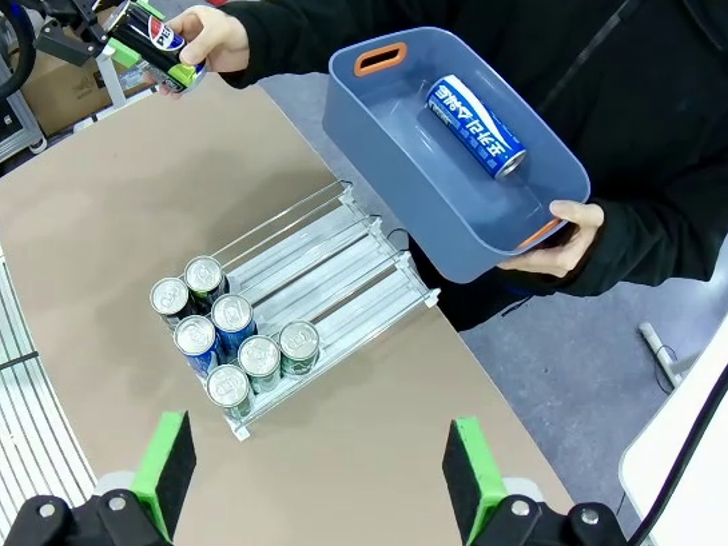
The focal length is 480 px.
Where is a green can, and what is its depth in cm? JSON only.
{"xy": [298, 339], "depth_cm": 58.4}
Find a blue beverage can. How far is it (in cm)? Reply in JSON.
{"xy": [233, 317], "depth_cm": 58.6}
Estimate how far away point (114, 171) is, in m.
0.826
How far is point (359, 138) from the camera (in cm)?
49.3
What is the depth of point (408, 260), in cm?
77.6
